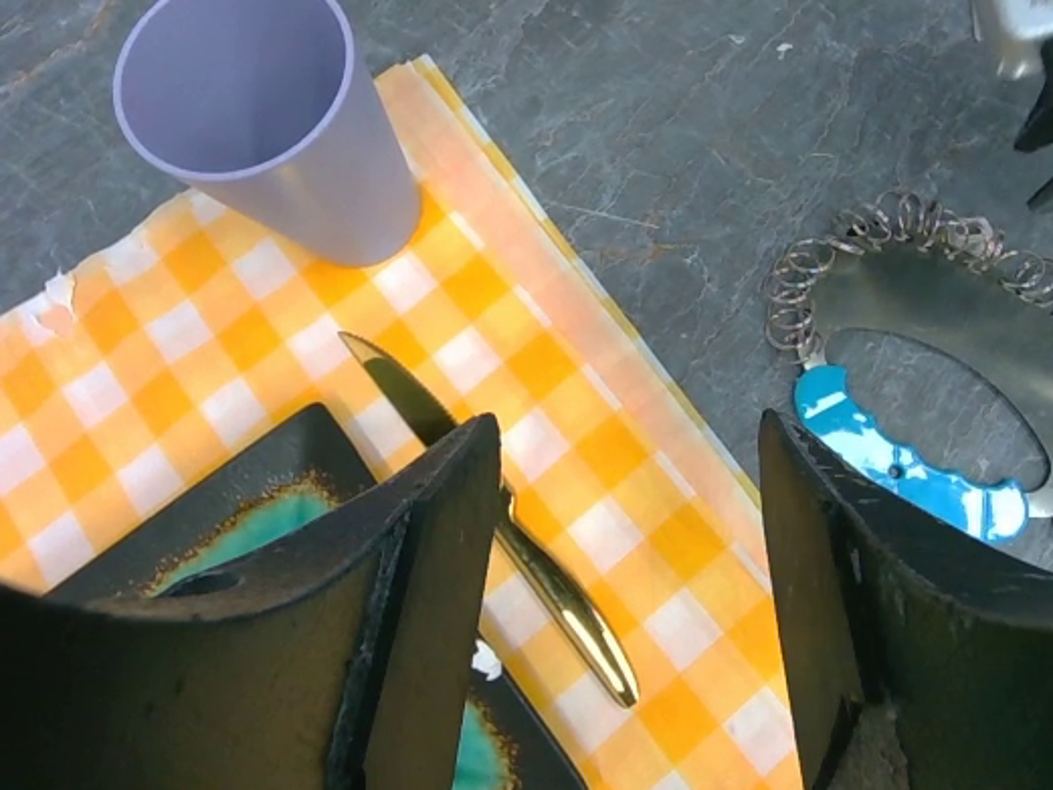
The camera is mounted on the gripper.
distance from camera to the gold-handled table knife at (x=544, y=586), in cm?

34.5 cm

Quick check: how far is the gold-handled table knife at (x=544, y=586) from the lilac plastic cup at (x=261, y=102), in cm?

24.2 cm

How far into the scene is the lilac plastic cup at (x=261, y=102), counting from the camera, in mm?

336 mm

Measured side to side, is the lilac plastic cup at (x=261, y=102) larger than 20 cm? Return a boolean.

false

